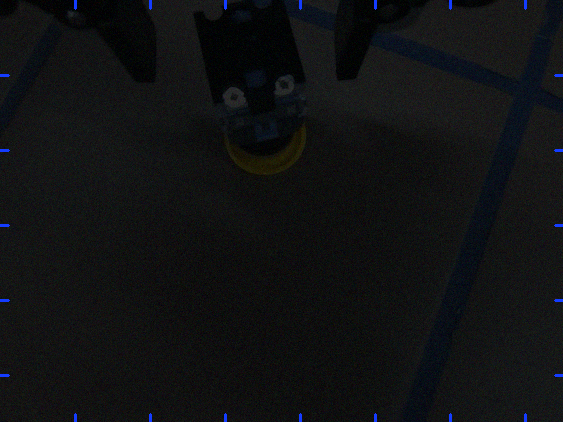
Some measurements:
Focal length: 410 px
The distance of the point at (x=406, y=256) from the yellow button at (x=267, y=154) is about 7.8 centimetres.
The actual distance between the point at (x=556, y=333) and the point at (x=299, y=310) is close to 11.1 centimetres.
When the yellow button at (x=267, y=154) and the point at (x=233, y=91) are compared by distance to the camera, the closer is the point at (x=233, y=91).
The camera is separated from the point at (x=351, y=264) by 18.5 centimetres.
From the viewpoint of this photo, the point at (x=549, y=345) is 17.4 centimetres away.
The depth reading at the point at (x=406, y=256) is 18.4 centimetres.
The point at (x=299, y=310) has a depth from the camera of 18.2 centimetres.
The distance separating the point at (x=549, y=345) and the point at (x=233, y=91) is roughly 16.8 centimetres.
